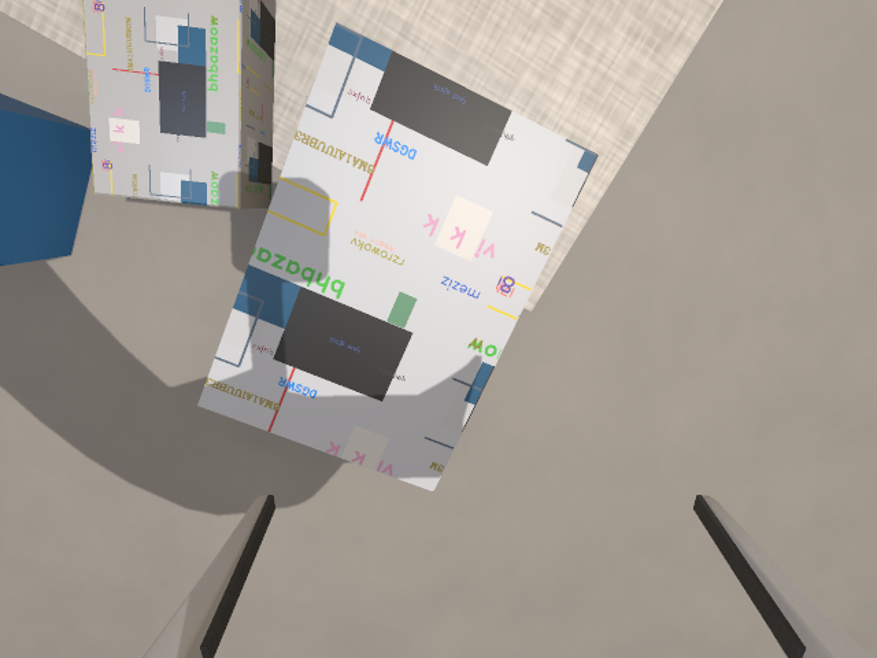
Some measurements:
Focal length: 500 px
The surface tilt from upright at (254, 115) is 0 degrees.
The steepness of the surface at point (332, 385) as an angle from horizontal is 0 degrees.
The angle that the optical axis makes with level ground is 76 degrees.
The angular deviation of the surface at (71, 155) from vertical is 0 degrees.
